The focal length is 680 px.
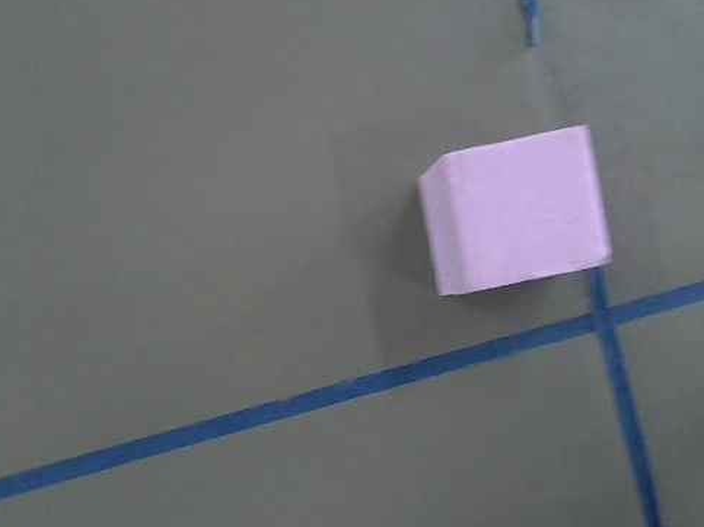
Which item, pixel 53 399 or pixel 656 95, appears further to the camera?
pixel 656 95

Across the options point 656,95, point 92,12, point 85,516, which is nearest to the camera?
point 85,516

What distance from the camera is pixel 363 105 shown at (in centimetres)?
35.1

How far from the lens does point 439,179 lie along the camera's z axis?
30.2 cm

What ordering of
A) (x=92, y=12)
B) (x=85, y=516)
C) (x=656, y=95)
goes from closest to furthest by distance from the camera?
(x=85, y=516), (x=92, y=12), (x=656, y=95)

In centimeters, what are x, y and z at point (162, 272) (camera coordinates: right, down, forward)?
(-9.4, 0.5, 33.3)

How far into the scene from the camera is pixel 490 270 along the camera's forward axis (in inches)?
11.00

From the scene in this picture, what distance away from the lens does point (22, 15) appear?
1.107 ft

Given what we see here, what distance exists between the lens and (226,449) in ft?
1.077

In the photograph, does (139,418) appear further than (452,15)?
No

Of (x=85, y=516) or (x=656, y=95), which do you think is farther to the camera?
(x=656, y=95)

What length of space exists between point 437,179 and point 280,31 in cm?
12.0

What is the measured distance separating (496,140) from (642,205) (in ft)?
0.278

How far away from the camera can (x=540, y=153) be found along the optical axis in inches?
11.11

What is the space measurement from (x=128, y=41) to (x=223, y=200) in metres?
0.094

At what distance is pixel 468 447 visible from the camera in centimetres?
34.0

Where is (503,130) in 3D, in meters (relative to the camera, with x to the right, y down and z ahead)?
(0.079, -0.070, 0.357)

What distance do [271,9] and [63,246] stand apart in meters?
0.160

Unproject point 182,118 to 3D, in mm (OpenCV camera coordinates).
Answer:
(-85, -73, 341)

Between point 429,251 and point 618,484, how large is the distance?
153 mm

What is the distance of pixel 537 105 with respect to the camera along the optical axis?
360 mm

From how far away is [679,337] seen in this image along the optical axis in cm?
35.7

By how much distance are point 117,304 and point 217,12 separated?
0.157 metres
